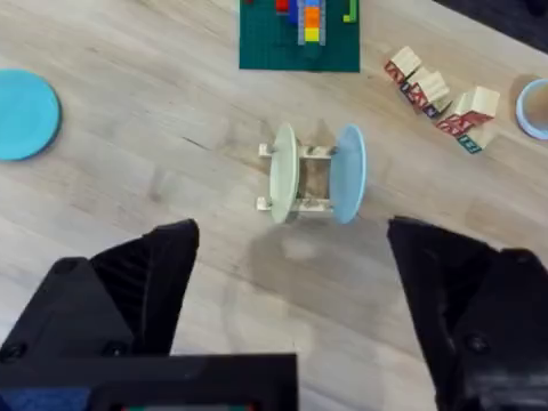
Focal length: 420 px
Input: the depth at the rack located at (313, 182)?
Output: Roughly 53.9 cm
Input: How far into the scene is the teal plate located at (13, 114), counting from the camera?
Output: Roughly 52.8 cm
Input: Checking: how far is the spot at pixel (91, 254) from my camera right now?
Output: Roughly 52.5 cm
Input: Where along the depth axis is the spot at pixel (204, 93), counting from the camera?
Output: Roughly 54.3 cm
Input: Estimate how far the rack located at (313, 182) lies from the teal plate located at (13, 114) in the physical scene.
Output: Roughly 38.3 cm
